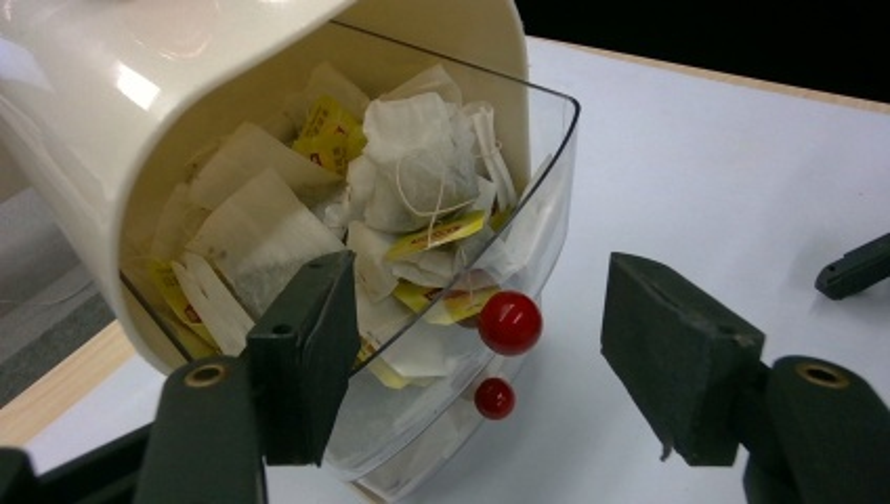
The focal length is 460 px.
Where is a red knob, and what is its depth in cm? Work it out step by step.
Location: (496, 395)
Edges: (481, 412), (507, 385)
Apparent size = √((507 - 481)² + (412 - 385)²) = 37 px
Physical size ≈ 1.6 cm
Distance from the camera = focal length · physical size / apparent size = 460 · 1.6 / 37 = 19.9 cm
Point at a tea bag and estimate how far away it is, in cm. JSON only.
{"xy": [250, 152], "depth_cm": 16.6}
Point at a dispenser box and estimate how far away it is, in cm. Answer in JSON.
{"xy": [137, 78], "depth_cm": 8.3}
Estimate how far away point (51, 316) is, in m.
1.34
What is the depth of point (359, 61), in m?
0.19
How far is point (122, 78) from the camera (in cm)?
8.5
